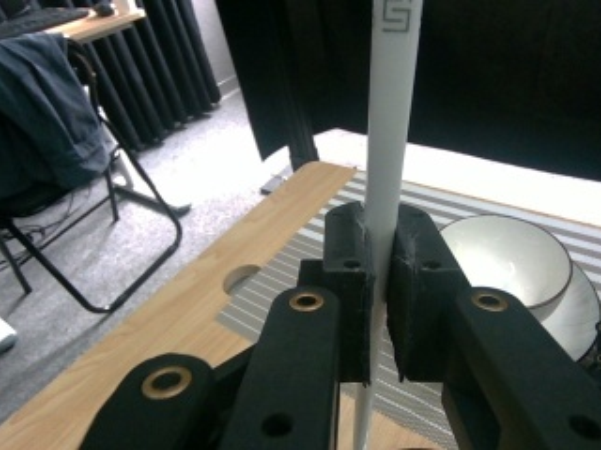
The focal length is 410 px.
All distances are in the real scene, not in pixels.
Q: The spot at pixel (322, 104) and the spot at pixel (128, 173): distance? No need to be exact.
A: 942 mm.
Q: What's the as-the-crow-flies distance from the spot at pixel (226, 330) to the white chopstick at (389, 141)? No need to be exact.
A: 380 mm.
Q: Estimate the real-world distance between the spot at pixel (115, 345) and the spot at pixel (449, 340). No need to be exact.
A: 440 mm.
